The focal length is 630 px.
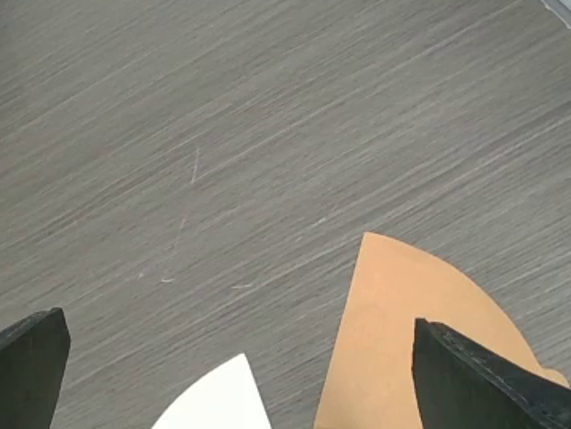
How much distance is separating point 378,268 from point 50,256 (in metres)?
0.213

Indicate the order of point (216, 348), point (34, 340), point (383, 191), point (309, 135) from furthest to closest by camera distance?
point (309, 135), point (383, 191), point (216, 348), point (34, 340)

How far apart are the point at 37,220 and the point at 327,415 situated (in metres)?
0.241

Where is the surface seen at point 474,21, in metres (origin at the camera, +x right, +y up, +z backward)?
(0.118, 0.120, -0.408)

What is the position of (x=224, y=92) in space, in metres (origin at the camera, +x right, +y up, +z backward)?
(-0.042, 0.083, -0.433)

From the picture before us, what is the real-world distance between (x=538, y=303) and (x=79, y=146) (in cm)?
31.5

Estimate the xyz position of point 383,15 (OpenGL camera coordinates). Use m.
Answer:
(0.064, 0.132, -0.430)

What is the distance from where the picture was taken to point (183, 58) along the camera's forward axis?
459 mm

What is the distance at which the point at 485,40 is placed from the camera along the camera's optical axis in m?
0.399

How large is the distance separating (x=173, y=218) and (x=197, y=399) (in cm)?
11.8

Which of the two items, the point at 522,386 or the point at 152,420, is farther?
the point at 152,420

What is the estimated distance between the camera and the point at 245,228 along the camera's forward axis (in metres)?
0.376

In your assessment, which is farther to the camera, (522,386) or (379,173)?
(379,173)

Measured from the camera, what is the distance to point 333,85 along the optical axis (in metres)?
0.412

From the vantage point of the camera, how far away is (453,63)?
0.397 m

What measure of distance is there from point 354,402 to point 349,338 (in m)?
0.034

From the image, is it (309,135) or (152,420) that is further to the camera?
(309,135)

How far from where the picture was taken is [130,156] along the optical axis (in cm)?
42.7

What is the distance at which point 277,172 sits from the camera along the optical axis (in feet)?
1.278

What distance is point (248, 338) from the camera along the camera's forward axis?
340 mm

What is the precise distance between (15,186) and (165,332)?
6.89 inches

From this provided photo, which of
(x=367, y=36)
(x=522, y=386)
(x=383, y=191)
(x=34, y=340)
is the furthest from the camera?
(x=367, y=36)

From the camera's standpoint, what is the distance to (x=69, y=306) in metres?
0.380
